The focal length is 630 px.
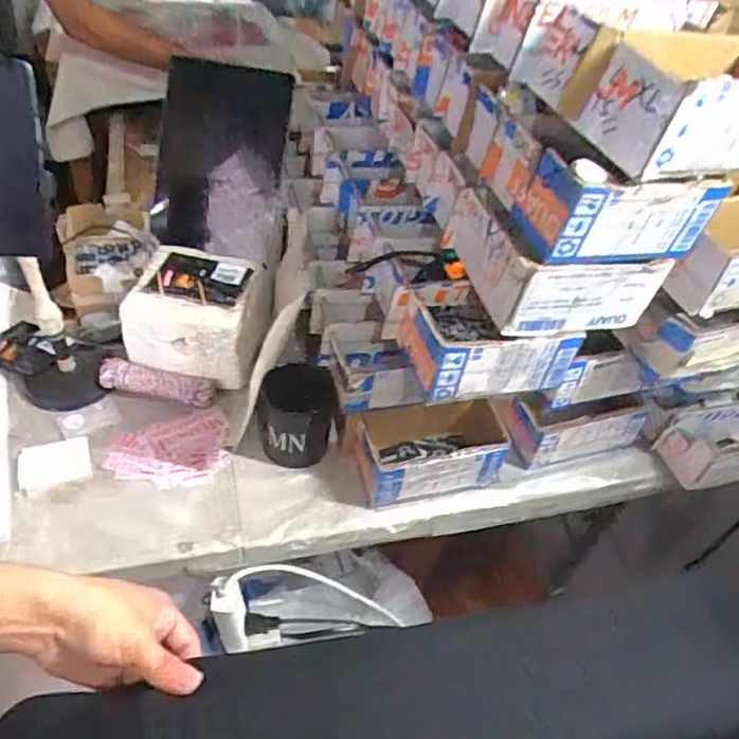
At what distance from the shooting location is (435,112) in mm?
672

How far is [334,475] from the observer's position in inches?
28.91

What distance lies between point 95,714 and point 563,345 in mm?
485

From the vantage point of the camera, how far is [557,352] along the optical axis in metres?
0.605

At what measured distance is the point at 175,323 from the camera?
74.1 centimetres

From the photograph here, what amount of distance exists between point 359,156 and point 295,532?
46.6 centimetres

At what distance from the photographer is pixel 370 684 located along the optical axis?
456 mm

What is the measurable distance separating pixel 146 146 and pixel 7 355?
812mm

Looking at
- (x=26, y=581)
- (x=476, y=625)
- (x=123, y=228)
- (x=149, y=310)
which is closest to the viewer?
(x=26, y=581)

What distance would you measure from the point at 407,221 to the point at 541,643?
1.506ft

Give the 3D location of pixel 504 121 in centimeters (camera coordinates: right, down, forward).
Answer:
(11.6, -21.4, 54.5)

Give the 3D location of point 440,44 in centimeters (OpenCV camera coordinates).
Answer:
(7.4, -33.4, 65.2)

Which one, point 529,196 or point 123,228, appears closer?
point 529,196

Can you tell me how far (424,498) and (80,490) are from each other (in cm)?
38.3

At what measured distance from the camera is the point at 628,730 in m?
0.432

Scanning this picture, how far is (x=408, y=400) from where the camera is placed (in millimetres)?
702

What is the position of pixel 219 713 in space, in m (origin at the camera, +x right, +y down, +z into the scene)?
(-0.103, 0.237, 0.437)

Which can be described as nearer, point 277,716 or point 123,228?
point 277,716

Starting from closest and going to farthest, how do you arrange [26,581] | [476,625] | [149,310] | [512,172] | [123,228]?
[26,581] < [476,625] < [512,172] < [149,310] < [123,228]

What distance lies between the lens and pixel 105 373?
31.16 inches

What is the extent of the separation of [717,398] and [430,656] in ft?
1.791

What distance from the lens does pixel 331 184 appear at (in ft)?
2.650

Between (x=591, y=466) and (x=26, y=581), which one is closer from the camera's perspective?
(x=26, y=581)
